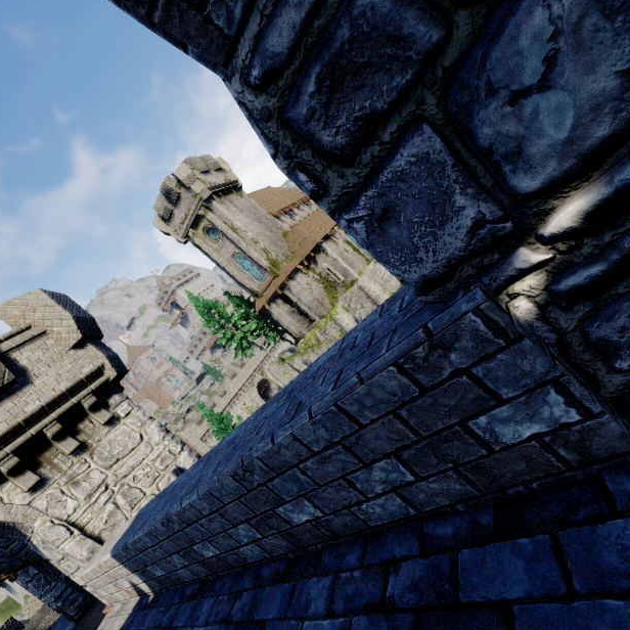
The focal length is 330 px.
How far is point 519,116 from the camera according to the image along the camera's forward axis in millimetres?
1151

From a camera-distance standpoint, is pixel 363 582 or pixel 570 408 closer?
pixel 570 408

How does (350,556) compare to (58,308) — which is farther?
(58,308)

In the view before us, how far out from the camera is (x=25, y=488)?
7256 mm

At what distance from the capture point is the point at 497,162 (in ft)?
4.05

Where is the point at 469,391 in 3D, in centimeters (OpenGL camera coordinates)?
(73, -36, -154)

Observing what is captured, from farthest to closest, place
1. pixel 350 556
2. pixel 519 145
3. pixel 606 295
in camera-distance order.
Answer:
pixel 350 556 → pixel 606 295 → pixel 519 145

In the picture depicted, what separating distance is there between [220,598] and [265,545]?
1158mm

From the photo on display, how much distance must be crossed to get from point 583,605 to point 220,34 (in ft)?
8.66

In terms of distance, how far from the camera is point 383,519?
2.26 meters

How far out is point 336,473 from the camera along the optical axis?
2.19 metres

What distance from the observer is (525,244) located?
1.34m

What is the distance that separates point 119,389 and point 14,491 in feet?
11.9

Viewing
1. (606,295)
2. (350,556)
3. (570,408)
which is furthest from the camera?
(350,556)

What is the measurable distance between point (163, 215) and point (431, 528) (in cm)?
3696

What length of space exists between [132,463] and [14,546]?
8268 millimetres

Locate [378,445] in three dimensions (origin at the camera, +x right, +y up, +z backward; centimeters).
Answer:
(37, -76, -192)

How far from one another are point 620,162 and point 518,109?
0.39 meters

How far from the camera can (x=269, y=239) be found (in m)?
33.8

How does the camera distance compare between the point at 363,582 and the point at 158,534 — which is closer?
the point at 363,582

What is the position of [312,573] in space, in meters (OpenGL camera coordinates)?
(-0.02, -2.08, -2.65)

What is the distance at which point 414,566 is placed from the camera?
1.94 m

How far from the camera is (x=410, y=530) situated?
2130 mm
